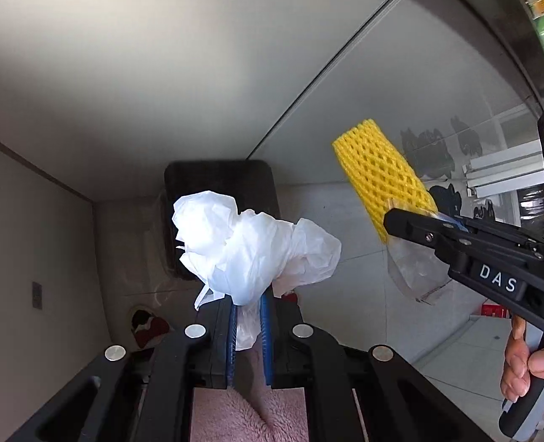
**Camera-to-bin near x=220, y=177 range?
A: 86.6 centimetres B: 32.3 centimetres C: 52.9 centimetres D: 141.8 centimetres**
C: 52.9 centimetres

**Camera-to-crumpled white plastic bag near x=249, y=246 range?
A: 10.8 centimetres B: 7.7 centimetres C: 15.1 centimetres**
A: 10.8 centimetres

**Camera-to-surface at x=425, y=240 range?
A: 13.2 centimetres B: 8.5 centimetres**
A: 13.2 centimetres

**Camera-to-surface at x=350, y=126 range?
A: 22.1 centimetres B: 36.6 centimetres C: 100.7 centimetres D: 60.8 centimetres**
B: 36.6 centimetres

**Camera-to-surface at x=233, y=229 range?
A: 11.0 centimetres B: 41.2 centimetres C: 5.7 centimetres D: 21.3 centimetres**
A: 11.0 centimetres

**Camera-to-surface at x=116, y=263 range?
A: 132.1 centimetres B: 30.1 centimetres C: 63.1 centimetres**
C: 63.1 centimetres

**Do you think the surface at x=371, y=115 or the surface at x=345, y=288 is closer to the camera?
A: the surface at x=345, y=288 B: the surface at x=371, y=115**
B: the surface at x=371, y=115

**How far away does the surface at x=470, y=236 sit from the point where this was shot?
A: 10.1 centimetres B: 5.0 centimetres C: 2.5 centimetres**
A: 10.1 centimetres

